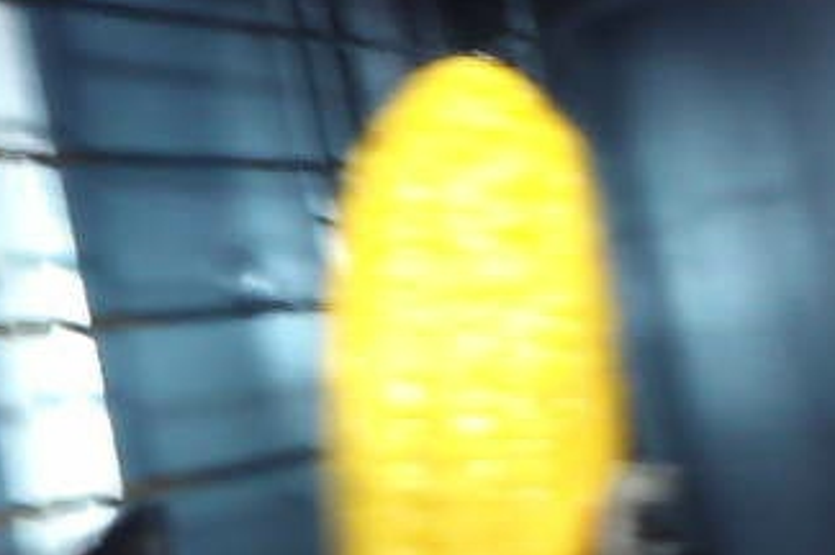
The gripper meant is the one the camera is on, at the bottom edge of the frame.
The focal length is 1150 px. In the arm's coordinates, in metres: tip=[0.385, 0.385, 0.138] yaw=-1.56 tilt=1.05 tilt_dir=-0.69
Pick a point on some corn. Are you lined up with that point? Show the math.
Corn: at (474, 420)
Spot straight below the gripper: (394, 535)
Error right in the picture: about 0.002 m
Error up in the picture: about 0.013 m
Picture right, in the arm's axes = (cos(yaw), sin(yaw)) = (cos(-1.56), sin(-1.56)) = (0.011, -1.000)
Picture up, in the arm's axes = (-sin(yaw), cos(yaw)) = (1.000, 0.011)
Move = error right * picture right + error up * picture up = 0.002 * (0.011, -1.000) + 0.013 * (1.000, 0.011) = (0.013, -0.002) m
Target = tip + move = (0.385, 0.385) + (0.013, -0.002) = (0.398, 0.383) m
Length of the move = sqrt(0.013^2 + (-0.002)^2) = 0.013 m
Lined up (within 0.02 m)? 0.013 < 0.02, so yes
